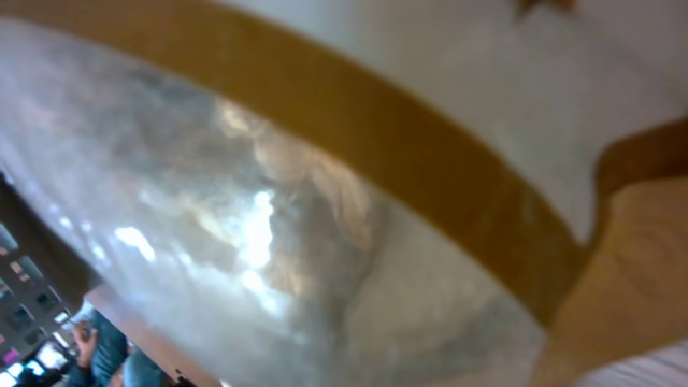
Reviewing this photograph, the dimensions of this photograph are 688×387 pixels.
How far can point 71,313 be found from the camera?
367 millimetres

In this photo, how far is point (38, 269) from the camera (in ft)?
1.071

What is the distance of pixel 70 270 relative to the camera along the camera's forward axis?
1.159 feet

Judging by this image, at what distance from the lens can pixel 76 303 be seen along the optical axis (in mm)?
369

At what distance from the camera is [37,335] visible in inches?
13.50

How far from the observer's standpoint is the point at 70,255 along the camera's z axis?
0.350 meters
